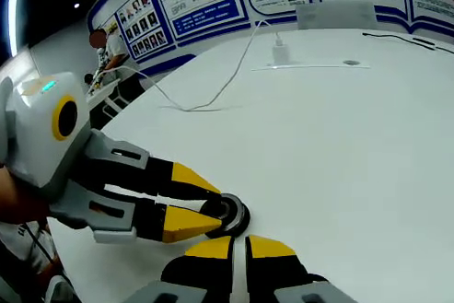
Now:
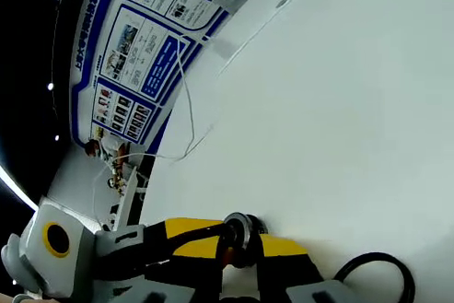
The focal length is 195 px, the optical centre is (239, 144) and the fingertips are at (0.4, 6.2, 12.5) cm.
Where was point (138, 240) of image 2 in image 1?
[140, 165]
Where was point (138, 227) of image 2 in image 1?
[141, 151]
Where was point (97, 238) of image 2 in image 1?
[92, 136]
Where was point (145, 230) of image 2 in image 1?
[149, 159]
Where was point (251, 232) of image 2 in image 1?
[242, 219]
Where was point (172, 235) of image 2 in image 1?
[177, 179]
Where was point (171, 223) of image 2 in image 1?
[179, 168]
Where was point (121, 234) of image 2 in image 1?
[120, 147]
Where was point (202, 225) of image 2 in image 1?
[203, 184]
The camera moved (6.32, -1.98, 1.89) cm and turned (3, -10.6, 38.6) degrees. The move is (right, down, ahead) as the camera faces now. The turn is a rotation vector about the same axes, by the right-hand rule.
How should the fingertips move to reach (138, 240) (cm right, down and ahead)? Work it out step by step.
In image 1: (140, 165)
Lens distortion: too large to triangulate
Depth by eye ~ 13.1 cm
Right of the camera ~ -8.3 cm
Down from the camera ~ 8.0 cm
From the fingertips = (right, down, depth) - fingertips = (-8.3, 8.0, 13.1) - (0.4, 6.2, 12.5) = (-8.7, 1.8, 0.6) cm
Would the fingertips close on that exact spot? no
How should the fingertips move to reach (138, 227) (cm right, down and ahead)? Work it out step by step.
In image 1: (141, 151)
Lens distortion: too large to triangulate
Depth by eye ~ 14.6 cm
Right of the camera ~ -9.0 cm
Down from the camera ~ 7.4 cm
From the fingertips = (right, down, depth) - fingertips = (-9.0, 7.4, 14.6) - (0.4, 6.2, 12.5) = (-9.4, 1.2, 2.1) cm
Would the fingertips close on that exact spot? no
